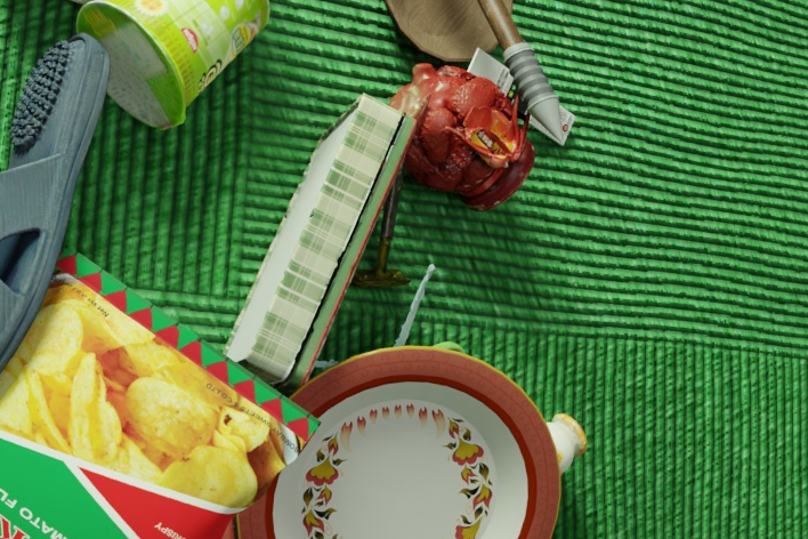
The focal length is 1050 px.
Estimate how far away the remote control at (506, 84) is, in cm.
85.2
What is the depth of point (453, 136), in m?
0.74
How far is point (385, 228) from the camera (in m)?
0.77
